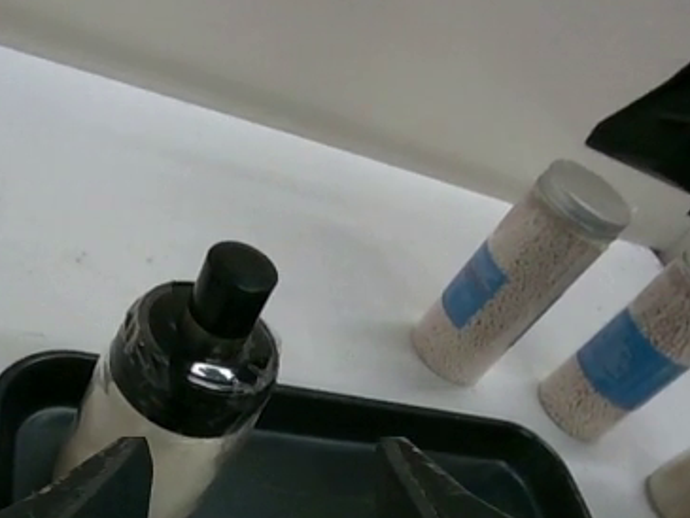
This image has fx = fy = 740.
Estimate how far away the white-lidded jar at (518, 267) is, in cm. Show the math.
Physical size: about 15.6 cm
Edge pixels: (426, 364), (603, 180)
Size in pixels = sqrt((603 - 426)^2 + (364 - 180)^2) = 255 px
Distance from the camera = focal length * physical size / size in pixels = 740 * 15.6 / 255 = 45.3 cm
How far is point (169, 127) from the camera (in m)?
0.551
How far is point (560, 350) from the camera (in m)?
0.600
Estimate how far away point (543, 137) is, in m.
0.734
